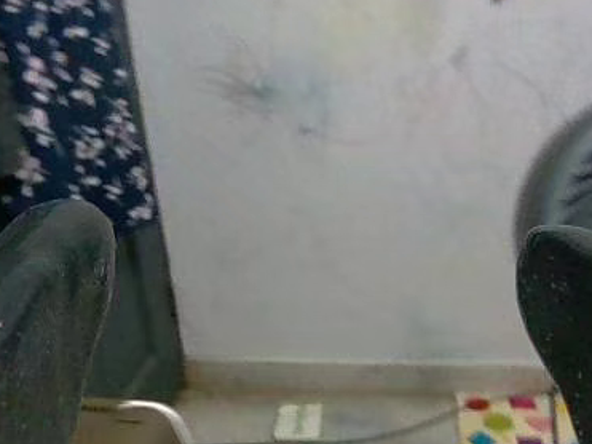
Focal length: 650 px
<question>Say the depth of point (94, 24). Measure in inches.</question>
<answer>40.2 inches</answer>
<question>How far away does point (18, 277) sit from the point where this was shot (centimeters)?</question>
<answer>6.9 centimeters</answer>
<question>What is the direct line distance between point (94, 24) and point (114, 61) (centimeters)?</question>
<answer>6.6 centimeters</answer>
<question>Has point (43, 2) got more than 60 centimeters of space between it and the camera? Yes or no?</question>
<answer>yes</answer>
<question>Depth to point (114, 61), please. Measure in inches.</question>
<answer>41.7 inches</answer>
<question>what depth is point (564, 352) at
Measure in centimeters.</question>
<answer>9.2 centimeters</answer>
